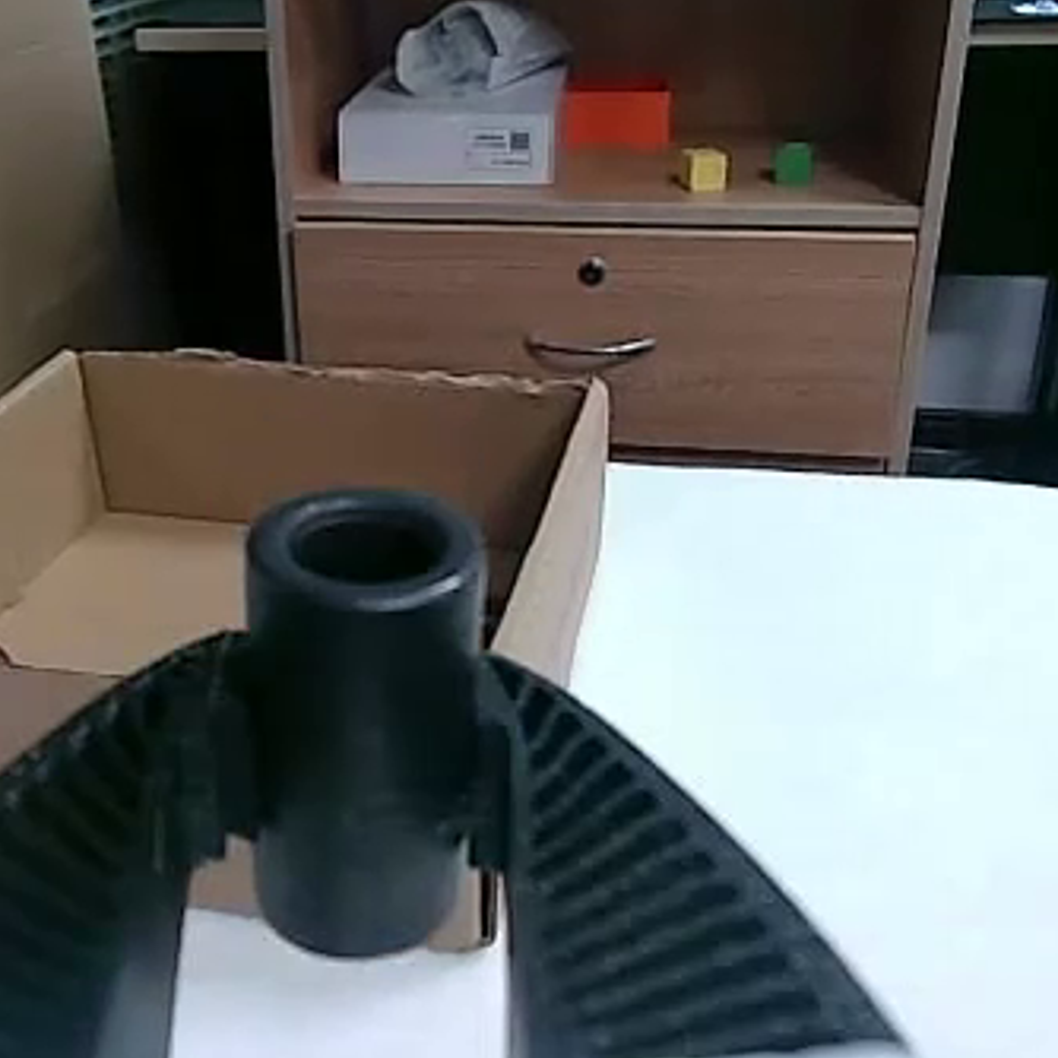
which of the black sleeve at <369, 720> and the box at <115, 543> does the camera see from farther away The box
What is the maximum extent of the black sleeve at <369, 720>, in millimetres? 41 millimetres
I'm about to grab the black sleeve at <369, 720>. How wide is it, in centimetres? 2.0 centimetres
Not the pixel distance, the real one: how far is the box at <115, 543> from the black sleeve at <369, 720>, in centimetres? 31.0 centimetres
